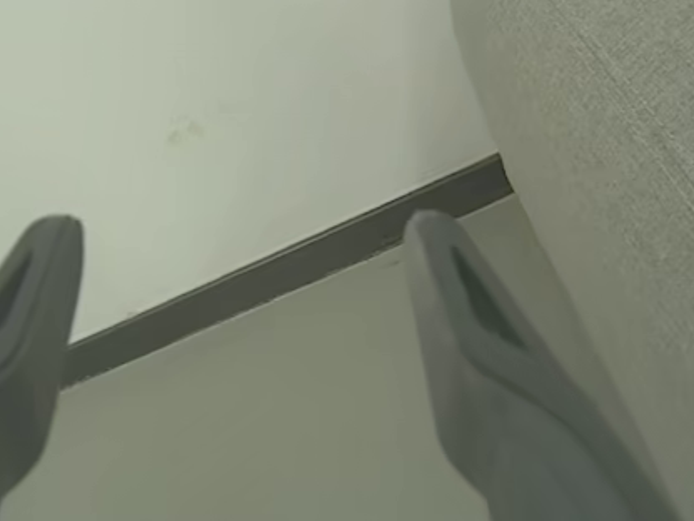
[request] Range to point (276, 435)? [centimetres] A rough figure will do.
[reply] 69 cm
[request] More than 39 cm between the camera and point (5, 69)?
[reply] yep
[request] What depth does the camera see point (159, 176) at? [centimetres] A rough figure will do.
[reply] 68 cm
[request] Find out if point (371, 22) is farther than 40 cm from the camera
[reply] yep
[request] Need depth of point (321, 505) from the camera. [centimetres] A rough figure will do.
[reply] 63 cm
